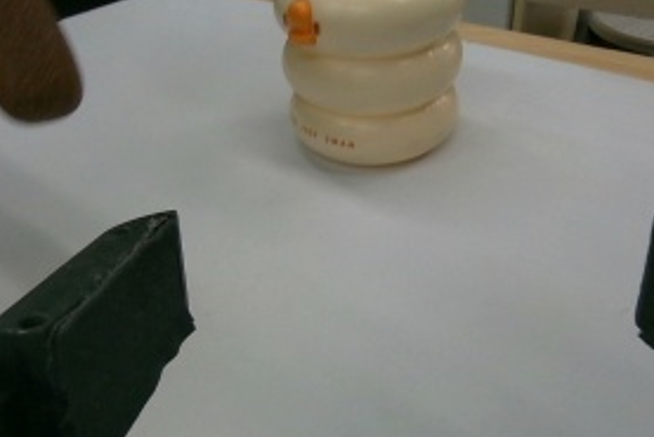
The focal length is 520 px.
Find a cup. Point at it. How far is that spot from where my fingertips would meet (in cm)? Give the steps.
Where the fingertips would meet: pixel (405, 230), depth ≈ 11.2 cm
Cup: pixel (367, 1), depth ≈ 23.7 cm
Forward = object depth - fingertip depth = 23.7 - 11.2 = 12.5 cm
Right of the fingertips ≈ -0.8 cm
Down from the fingertips ≈ -9.9 cm
Distance = √(forward² + right² + down²) = √(12.5² + (-0.8)² + (-9.9)²) = 16.0 cm
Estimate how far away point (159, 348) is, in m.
0.081
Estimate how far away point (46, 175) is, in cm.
30.7
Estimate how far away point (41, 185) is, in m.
0.300
